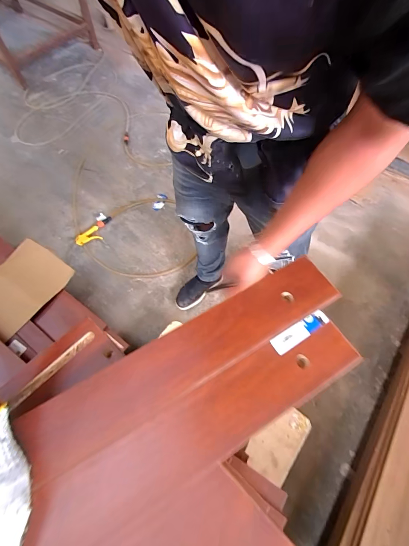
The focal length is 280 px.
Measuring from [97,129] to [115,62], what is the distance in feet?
2.092

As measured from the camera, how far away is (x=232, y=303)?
30.0 centimetres

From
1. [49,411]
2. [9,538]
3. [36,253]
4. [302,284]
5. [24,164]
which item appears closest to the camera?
[9,538]

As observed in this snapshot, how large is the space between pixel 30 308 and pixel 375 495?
1194mm

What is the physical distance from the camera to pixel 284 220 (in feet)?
1.505

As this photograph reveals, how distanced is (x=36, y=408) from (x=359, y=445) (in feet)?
3.553

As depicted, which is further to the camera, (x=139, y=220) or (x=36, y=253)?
(x=139, y=220)

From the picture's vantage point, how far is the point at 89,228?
4.553 feet

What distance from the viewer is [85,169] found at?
1592 millimetres

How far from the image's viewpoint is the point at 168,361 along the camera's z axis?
0.892ft

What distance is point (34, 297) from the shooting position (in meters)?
1.020

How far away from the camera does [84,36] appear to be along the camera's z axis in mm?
2136

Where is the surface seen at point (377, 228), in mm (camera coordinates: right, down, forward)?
(847, -218, 1364)

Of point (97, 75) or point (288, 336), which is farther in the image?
point (97, 75)

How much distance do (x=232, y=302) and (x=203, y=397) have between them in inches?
3.84

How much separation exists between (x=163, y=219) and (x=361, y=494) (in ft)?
4.167

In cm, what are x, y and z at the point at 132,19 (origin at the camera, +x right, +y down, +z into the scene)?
(-6.6, -23.2, 26.2)

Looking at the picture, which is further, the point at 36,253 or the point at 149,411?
the point at 36,253

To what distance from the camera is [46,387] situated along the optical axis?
284 millimetres

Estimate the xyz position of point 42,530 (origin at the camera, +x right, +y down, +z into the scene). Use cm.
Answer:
(-12.3, 19.5, 21.5)

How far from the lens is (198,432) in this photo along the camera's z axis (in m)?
0.244

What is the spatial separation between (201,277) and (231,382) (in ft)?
2.955

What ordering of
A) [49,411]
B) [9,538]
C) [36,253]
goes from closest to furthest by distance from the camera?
[9,538] → [49,411] → [36,253]
